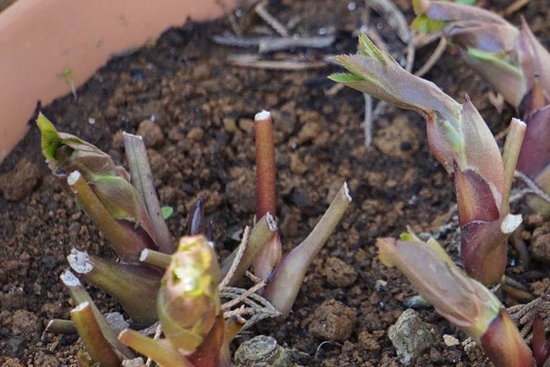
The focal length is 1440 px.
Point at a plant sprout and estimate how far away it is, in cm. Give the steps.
Position in the image: (451, 151)
Edge pixels: (364, 35), (504, 270)
Apparent span = √((504 - 364)² + (270 - 35)²) = 274 px
True span ≈ 6.1 cm
Distance from the camera = focal length · true span / apparent span = 1440 · 6.1 / 274 = 32.1 cm
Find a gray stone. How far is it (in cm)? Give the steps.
Position in the image: (411, 336)
Edge pixels: (411, 308), (411, 360)
Apparent span = 360 - 308 = 52 px
True span ≈ 1.2 cm
Distance from the camera = focal length · true span / apparent span = 1440 · 1.2 / 52 = 33.2 cm
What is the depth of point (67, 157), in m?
0.317
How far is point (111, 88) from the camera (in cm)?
39.5
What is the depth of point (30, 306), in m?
0.347
